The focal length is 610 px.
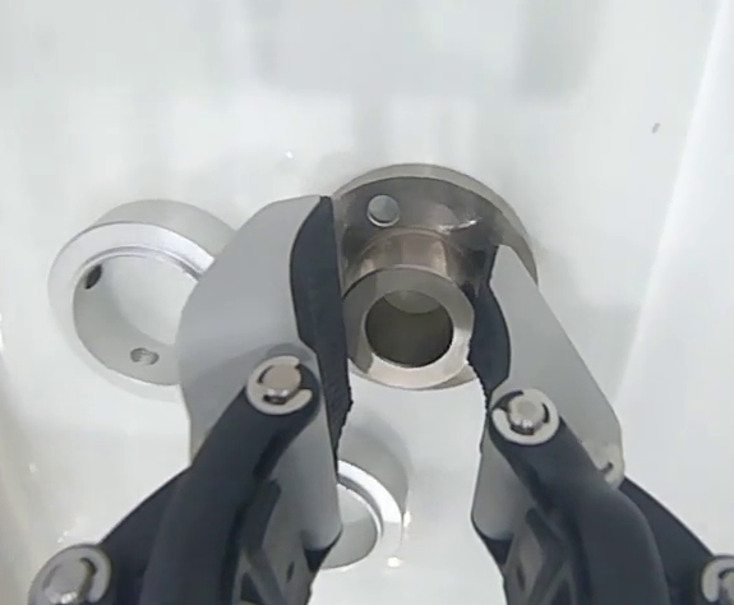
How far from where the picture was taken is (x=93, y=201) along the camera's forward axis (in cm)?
14.6

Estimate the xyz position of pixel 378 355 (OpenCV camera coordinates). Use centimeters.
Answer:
(0.3, 1.1, 13.0)

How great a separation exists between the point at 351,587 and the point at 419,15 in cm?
17.2

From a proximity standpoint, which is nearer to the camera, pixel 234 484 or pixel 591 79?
pixel 234 484

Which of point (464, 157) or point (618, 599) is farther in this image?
point (464, 157)

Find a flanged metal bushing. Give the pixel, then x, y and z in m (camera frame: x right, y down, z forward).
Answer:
(423, 278), at (0.011, -0.005, 0.121)

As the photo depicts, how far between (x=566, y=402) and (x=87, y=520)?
17.3 centimetres

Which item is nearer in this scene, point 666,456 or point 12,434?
point 666,456

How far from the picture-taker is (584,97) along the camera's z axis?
4.77 inches

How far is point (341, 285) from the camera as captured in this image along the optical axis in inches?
4.98

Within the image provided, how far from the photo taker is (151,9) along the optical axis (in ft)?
0.405

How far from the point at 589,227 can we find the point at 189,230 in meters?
0.091

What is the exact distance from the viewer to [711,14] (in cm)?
11.0

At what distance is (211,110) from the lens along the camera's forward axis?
0.132 metres

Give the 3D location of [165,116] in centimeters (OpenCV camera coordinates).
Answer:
(-4.5, -4.1, 13.4)

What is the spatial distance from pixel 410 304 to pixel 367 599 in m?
0.120

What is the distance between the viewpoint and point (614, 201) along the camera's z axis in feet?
0.429

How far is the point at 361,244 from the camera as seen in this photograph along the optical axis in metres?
0.130
